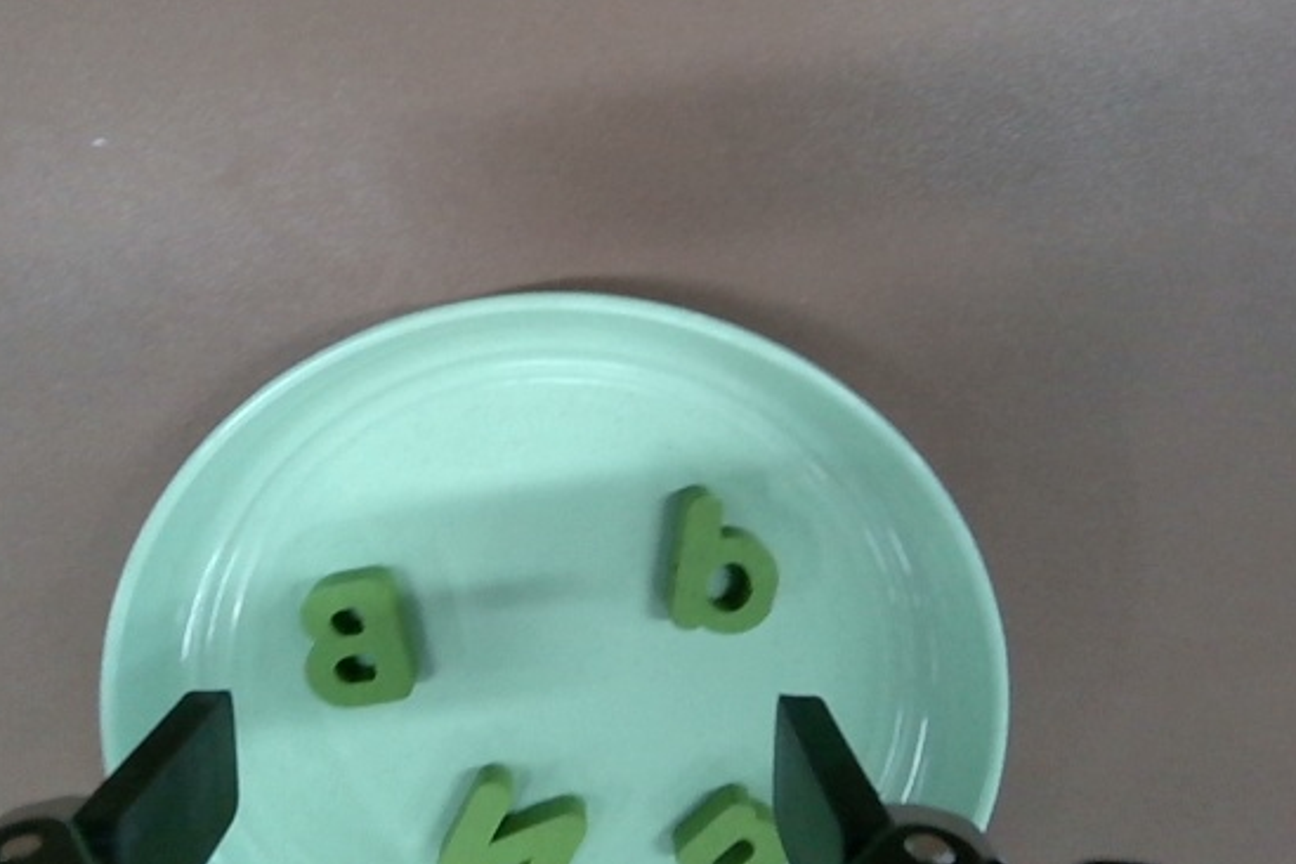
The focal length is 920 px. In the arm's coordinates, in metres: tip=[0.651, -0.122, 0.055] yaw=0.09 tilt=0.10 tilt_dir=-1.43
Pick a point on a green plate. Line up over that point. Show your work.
Green plate: at (489, 449)
Going straight down, the gripper lands at: (518, 613)
Error right in the image ≈ -0.005 m
Error up in the image ≈ 0.041 m
Image right, in the arm's axes = (cos(yaw), sin(yaw)) = (cos(0.09), sin(0.09)) = (0.996, 0.090)
Image up, in the arm's axes = (-sin(yaw), cos(yaw)) = (-0.090, 0.996)
Move = error right × image right + error up × image up = -0.005 × (0.996, 0.090) + 0.041 × (-0.090, 0.996) = (-0.009, 0.040) m
Target = tip + move = (0.651, -0.122) + (-0.009, 0.040) = (0.642, -0.082) m
Distance to move = √((-0.009)² + 0.040²) = 0.041 m
Lined up before the move (within 0.02 m)? 0.041 ≥ 0.02, so no
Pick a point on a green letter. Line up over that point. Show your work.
Green letter: at (537, 839)
Going straight down, the gripper lands at: (518, 613)
Error right in the image ≈ 0.003 m
Error up in the image ≈ -0.057 m
Image right, in the arm's axes = (cos(yaw), sin(yaw)) = (cos(0.09), sin(0.09)) = (0.996, 0.090)
Image up, in the arm's axes = (-sin(yaw), cos(yaw)) = (-0.090, 0.996)
Move = error right × image right + error up × image up = 0.003 × (0.996, 0.090) + (-0.057) × (-0.090, 0.996) = (0.008, -0.057) m
Target = tip + move = (0.651, -0.122) + (0.008, -0.057) = (0.659, -0.179) m
Distance to move = √(0.008² + (-0.057)²) = 0.058 m
Lined up before the move (within 0.02 m)? 0.058 ≥ 0.02, so no
